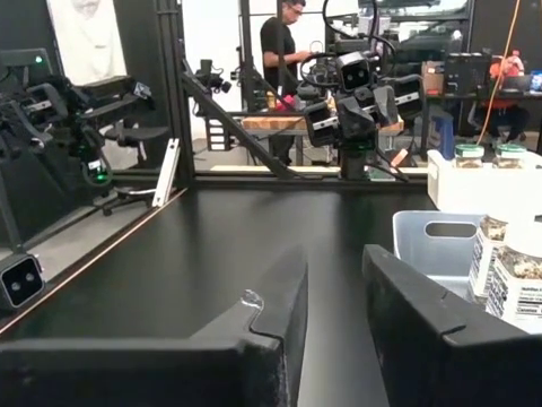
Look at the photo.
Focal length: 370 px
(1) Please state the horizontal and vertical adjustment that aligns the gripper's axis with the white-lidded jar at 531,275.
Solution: 16.5 cm right, 9.8 cm down.
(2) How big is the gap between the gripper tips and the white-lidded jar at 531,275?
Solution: 24.4 cm.
